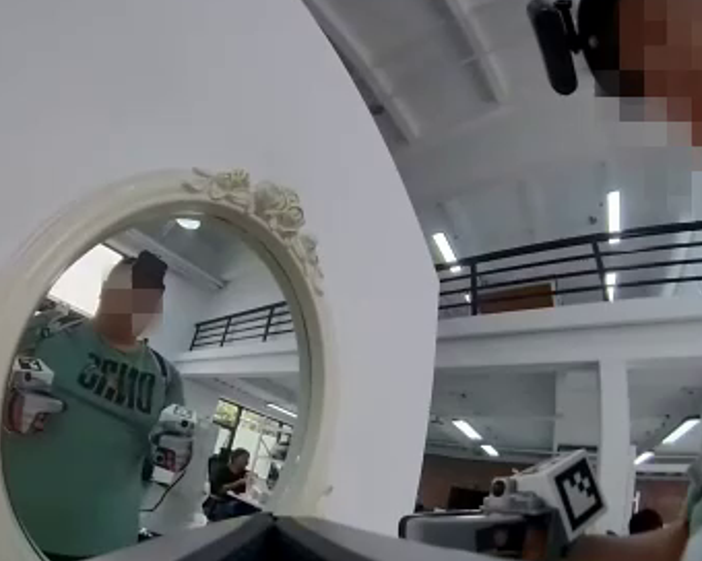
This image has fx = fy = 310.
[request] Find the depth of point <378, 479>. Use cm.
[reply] 67.5 centimetres
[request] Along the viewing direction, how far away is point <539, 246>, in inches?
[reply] 138.4 inches
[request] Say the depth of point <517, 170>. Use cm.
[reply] 450.7 centimetres
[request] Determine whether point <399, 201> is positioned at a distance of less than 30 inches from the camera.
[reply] no
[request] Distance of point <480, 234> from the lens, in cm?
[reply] 567.0 centimetres
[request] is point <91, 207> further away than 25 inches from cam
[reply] no
